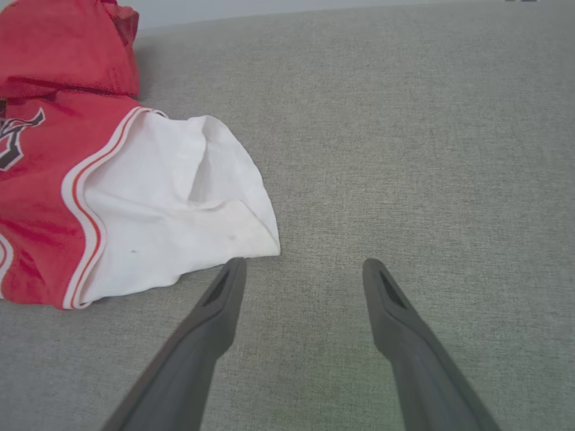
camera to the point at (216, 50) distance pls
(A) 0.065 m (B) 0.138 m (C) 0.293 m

(C)

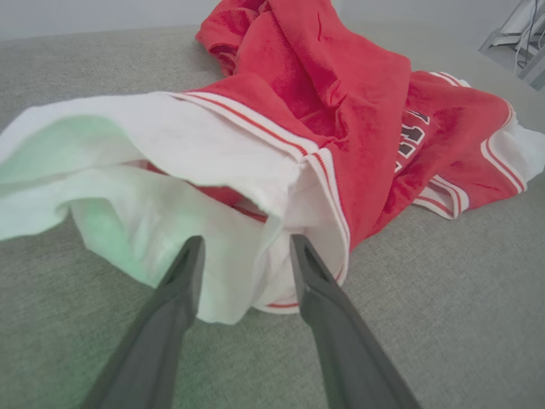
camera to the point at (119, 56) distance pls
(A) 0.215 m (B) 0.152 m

(A)

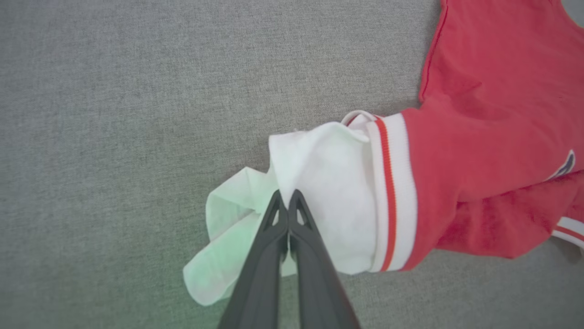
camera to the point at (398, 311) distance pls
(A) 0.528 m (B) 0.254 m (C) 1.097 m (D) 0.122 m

(D)

